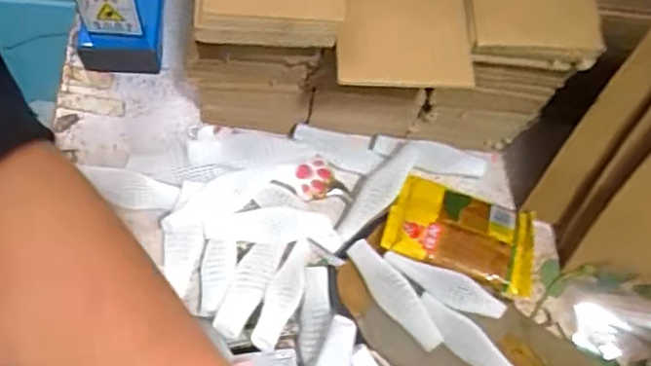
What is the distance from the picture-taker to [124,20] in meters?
0.475

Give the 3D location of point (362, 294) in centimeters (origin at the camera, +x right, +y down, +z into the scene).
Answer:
(2.6, 7.9, 44.3)

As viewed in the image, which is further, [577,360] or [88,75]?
[88,75]

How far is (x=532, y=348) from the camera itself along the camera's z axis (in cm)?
44.4

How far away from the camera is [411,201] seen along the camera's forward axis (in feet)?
1.584

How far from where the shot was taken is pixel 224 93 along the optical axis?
1.523 feet

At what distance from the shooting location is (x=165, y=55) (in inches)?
20.57

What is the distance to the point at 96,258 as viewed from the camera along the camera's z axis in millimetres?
206

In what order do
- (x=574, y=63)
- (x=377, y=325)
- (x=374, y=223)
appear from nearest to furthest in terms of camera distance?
1. (x=574, y=63)
2. (x=377, y=325)
3. (x=374, y=223)

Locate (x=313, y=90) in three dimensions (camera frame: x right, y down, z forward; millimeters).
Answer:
(-9, -67, 452)

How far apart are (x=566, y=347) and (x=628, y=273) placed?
7.8 cm

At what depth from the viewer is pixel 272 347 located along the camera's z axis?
0.412 meters

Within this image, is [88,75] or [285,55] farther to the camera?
[88,75]

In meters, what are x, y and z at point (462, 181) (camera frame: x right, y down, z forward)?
(0.111, -0.001, 0.509)

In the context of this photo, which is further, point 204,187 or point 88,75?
point 88,75

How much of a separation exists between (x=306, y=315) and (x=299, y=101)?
0.157m

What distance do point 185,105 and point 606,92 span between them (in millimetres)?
320

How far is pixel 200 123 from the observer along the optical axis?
0.508 m

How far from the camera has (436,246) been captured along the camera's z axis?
1.491 ft

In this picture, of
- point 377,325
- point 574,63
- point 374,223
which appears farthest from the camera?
point 374,223

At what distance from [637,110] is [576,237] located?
12.5 centimetres

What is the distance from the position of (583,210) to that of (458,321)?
12.5 cm

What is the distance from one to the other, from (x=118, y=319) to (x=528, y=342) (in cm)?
33.6
